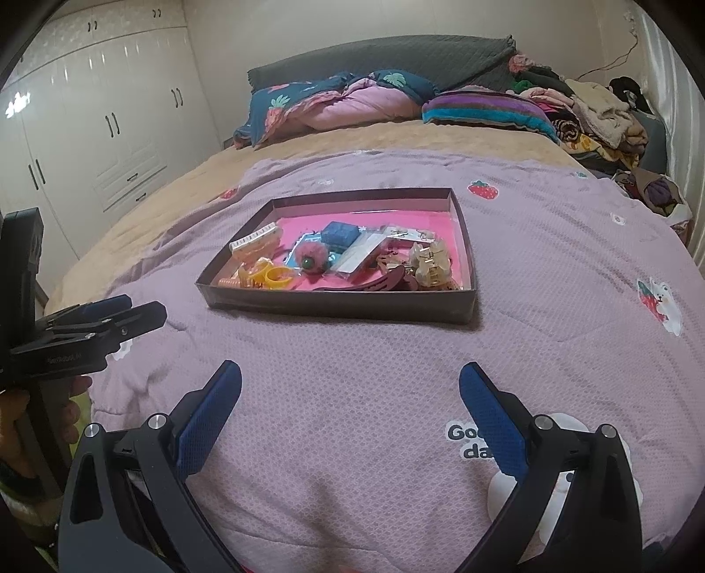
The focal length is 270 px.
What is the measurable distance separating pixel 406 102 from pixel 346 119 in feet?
1.011

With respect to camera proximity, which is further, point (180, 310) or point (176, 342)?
point (180, 310)

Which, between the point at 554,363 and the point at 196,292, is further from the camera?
the point at 196,292

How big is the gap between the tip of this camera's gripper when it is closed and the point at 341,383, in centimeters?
8.8

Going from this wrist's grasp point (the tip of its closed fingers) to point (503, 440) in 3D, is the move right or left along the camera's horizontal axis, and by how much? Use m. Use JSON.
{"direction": "right", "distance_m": 0.049}

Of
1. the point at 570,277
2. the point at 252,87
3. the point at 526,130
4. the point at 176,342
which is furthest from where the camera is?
the point at 252,87

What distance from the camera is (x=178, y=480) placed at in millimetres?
44

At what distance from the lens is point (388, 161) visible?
589 mm

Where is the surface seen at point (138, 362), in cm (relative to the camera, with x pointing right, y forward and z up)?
(-27.1, 25.8, -9.3)

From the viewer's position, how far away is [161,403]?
0.682 ft

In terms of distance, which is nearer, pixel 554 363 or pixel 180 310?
pixel 554 363

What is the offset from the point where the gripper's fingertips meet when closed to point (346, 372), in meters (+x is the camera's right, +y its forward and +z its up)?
(-0.004, 0.085, -0.031)

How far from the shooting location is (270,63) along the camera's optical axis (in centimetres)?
166.5

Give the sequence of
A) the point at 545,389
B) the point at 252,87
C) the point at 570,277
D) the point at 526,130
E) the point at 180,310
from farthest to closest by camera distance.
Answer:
the point at 252,87
the point at 526,130
the point at 180,310
the point at 570,277
the point at 545,389

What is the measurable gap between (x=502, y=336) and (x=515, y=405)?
156 mm

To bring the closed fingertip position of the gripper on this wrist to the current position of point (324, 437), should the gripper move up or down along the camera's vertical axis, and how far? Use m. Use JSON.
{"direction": "down", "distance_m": 0.070}

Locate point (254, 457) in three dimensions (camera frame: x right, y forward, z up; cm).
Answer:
(-7.2, 16.7, -12.7)

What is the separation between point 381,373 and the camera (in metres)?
0.209

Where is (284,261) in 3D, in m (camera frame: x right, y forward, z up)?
(-0.087, 0.351, 0.037)

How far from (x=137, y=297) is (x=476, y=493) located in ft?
1.712

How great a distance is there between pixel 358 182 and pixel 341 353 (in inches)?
15.39

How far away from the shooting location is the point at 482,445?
0.147 m

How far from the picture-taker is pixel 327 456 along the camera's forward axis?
0.163 meters

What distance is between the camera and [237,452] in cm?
17.1

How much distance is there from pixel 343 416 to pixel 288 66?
2443 millimetres

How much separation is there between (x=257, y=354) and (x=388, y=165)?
1.667 ft

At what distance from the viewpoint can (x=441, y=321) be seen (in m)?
0.237
